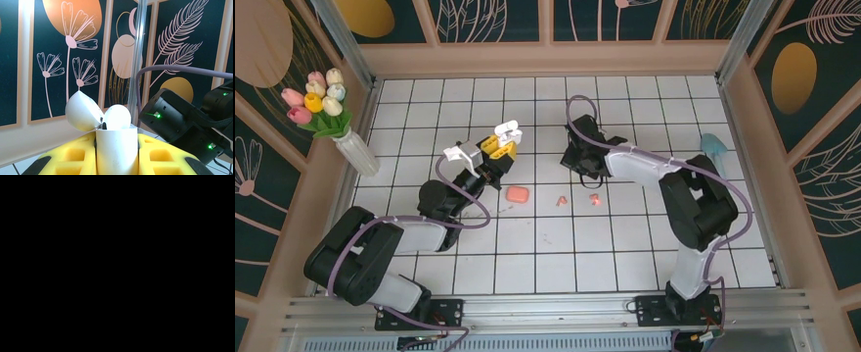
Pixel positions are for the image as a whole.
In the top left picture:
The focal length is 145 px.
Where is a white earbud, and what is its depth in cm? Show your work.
Location: (117, 116)
Opposite edges: (103, 117), (130, 117)
Size in the image = 130 − 103 = 27 px
Physical size ≈ 1.6 cm
Distance from the camera = focal length × physical size / size in the image = 145 × 1.6 / 27 = 8.6 cm
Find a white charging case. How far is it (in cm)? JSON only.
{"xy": [117, 153], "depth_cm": 6.3}
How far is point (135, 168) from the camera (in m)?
0.06
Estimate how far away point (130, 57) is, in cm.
86.7
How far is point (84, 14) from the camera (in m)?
0.59
